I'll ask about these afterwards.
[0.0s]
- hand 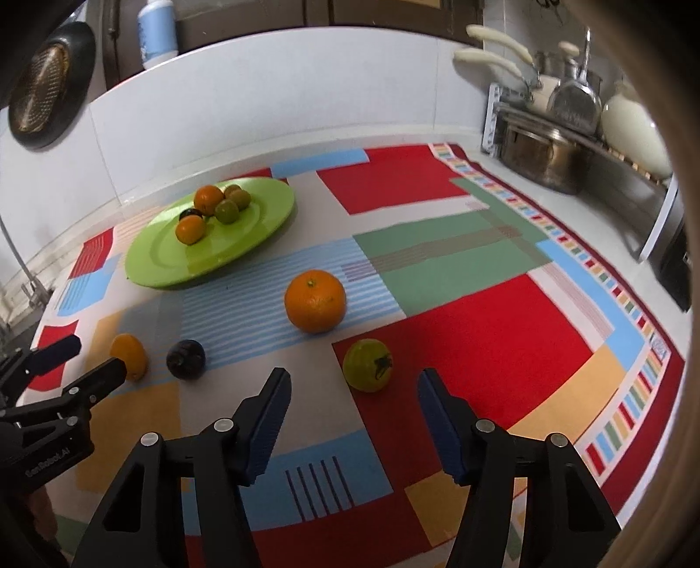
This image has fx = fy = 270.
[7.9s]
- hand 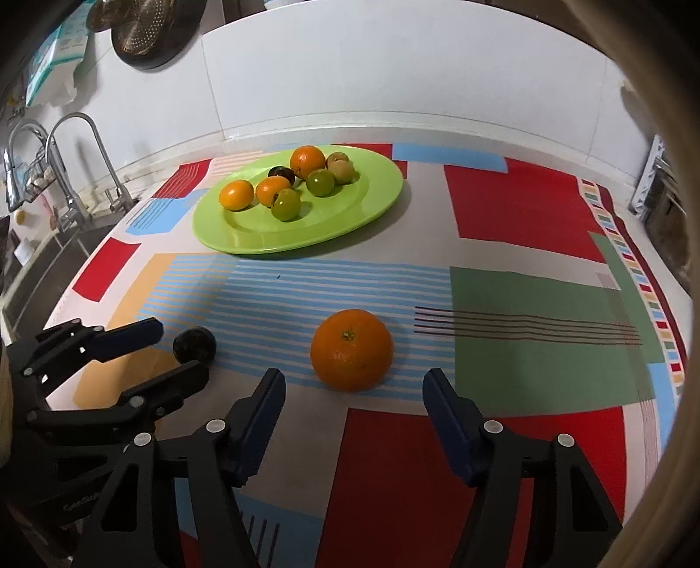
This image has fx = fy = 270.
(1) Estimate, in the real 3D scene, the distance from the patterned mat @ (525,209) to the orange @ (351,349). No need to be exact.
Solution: about 10 in
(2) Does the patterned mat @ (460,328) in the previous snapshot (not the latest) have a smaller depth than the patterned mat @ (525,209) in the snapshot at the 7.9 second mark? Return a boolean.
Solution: true
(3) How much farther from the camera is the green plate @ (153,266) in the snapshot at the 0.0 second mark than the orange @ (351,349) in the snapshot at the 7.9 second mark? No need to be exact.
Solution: 4 in
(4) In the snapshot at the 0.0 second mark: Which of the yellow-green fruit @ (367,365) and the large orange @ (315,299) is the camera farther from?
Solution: the large orange
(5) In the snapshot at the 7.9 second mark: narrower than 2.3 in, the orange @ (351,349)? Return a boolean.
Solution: true
